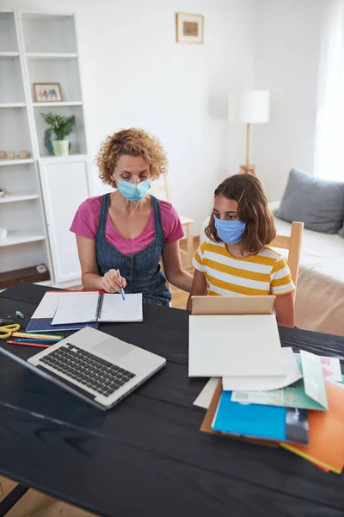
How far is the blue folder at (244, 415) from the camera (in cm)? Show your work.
Edge pixels: (216, 410), (285, 423)
True span parallel to the image plane: about 13.6 cm
Span in pixels = sqrt((285 - 216)^2 + (423 - 410)^2) = 70 px
Focal length: about 440 px
Depth = focal length * true span / span in pixels = 440 * 13.6 / 70 = 85.5 cm
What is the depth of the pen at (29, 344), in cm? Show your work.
Edge pixels: (6, 342), (50, 346)
True span parallel to the image plane: about 11.8 cm
Span in pixels = sqrt((50 - 6)^2 + (346 - 342)^2) = 44 px
Depth = focal length * true span / span in pixels = 440 * 11.8 / 44 = 118.0 cm
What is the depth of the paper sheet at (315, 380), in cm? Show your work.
Edge pixels: (315, 354), (323, 409)
True span parallel to the image plane: about 11.6 cm
Span in pixels = sqrt((323 - 315)^2 + (409 - 354)^2) = 56 px
Depth = focal length * true span / span in pixels = 440 * 11.6 / 56 = 91.1 cm
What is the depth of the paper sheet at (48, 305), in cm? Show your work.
Edge pixels: (31, 318), (61, 292)
True span parallel to the image plane: about 12.2 cm
Span in pixels = sqrt((61 - 31)^2 + (318 - 292)^2) = 40 px
Depth = focal length * true span / span in pixels = 440 * 12.2 / 40 = 134.2 cm
